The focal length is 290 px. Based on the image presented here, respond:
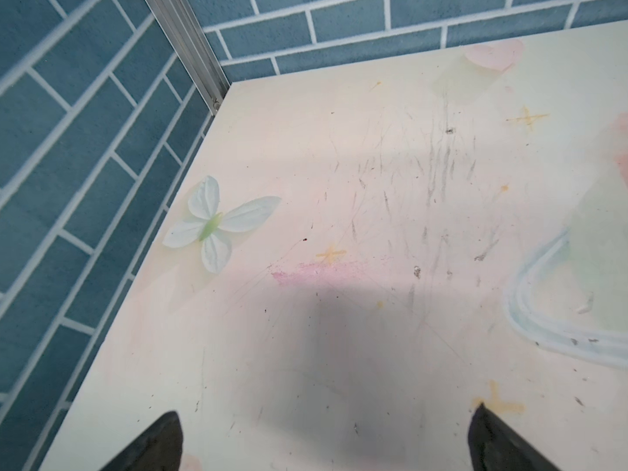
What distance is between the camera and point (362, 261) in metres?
0.218

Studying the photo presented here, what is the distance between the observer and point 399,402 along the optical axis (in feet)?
0.536

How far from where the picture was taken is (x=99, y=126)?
0.315 meters

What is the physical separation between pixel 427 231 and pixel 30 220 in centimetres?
32.7

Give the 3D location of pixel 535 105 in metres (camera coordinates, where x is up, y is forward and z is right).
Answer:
(0.103, 0.251, 0.190)

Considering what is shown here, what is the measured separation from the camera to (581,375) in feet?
0.480

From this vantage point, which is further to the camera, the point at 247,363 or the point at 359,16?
the point at 359,16

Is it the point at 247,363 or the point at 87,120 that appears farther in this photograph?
the point at 87,120

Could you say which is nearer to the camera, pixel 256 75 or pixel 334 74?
pixel 334 74

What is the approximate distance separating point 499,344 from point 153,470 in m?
0.176

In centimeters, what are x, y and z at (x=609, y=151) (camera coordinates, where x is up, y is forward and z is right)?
(5.7, 20.9, 21.6)

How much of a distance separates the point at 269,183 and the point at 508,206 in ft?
0.670

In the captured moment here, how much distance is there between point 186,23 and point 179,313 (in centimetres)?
34.7

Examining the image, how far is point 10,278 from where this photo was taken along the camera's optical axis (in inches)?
9.62

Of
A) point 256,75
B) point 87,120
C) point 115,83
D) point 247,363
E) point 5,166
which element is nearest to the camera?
point 247,363

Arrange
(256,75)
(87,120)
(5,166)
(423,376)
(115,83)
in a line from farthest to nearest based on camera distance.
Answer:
1. (256,75)
2. (115,83)
3. (87,120)
4. (5,166)
5. (423,376)

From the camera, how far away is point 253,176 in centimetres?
30.3

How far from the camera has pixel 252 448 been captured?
17.3 centimetres

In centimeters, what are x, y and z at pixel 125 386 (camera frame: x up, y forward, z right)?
(-10.6, 21.9, -14.1)

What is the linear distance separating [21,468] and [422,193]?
392 mm

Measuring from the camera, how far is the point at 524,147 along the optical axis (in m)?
0.231

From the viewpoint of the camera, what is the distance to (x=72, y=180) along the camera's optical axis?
290 millimetres

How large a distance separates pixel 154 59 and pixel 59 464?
390 millimetres
